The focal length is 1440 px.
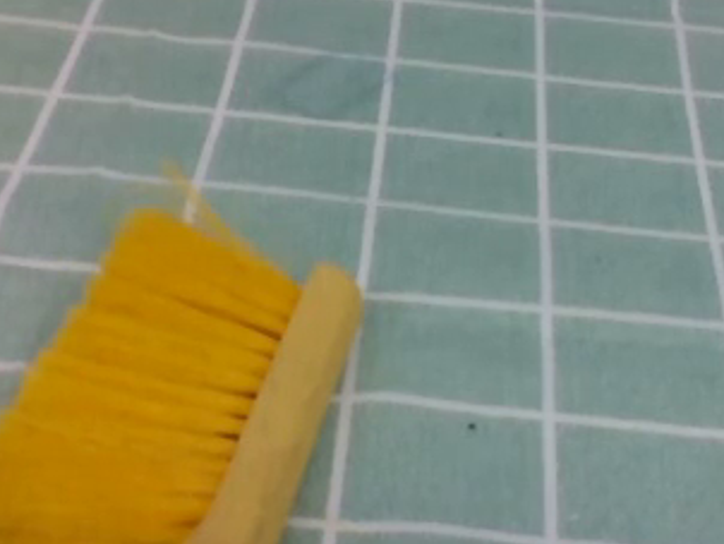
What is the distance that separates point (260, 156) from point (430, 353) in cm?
9.4

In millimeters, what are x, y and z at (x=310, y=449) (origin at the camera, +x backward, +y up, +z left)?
(-331, -41, 12)

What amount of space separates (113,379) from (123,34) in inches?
6.56

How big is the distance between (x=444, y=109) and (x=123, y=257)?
0.128 meters

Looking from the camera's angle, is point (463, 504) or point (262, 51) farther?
point (262, 51)

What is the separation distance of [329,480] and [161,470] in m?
0.038

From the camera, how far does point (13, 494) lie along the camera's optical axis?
31.1 cm

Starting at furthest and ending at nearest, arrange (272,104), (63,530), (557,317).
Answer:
(272,104), (557,317), (63,530)

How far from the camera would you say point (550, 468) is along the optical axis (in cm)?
33.6

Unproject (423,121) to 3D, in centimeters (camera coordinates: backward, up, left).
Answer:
(-44.8, 4.7, -1.9)

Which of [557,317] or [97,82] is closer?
[557,317]

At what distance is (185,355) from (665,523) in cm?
12.0

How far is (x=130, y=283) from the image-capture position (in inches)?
14.37

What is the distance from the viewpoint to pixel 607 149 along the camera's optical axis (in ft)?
1.455

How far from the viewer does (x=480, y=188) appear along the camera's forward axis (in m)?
0.422

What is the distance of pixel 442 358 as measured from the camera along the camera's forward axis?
0.363 m

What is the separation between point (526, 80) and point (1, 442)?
0.731 feet

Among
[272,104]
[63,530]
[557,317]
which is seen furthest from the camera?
[272,104]

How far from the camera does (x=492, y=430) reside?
1.129 feet

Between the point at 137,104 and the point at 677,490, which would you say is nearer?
the point at 677,490

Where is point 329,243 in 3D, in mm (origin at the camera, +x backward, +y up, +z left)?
(-396, 8, 9)

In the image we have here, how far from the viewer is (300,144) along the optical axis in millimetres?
432

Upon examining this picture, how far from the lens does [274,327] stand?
0.360 metres
